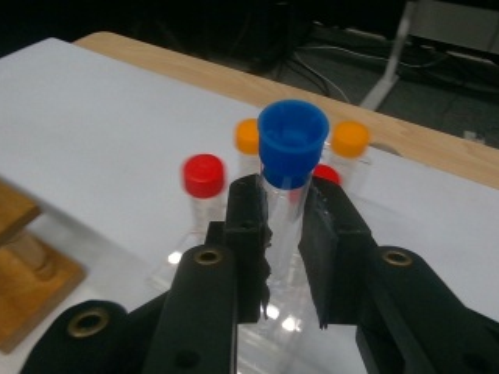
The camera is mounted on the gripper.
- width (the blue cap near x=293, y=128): 0.012 m
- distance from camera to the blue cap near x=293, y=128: 0.068 m
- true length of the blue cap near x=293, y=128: 0.018 m
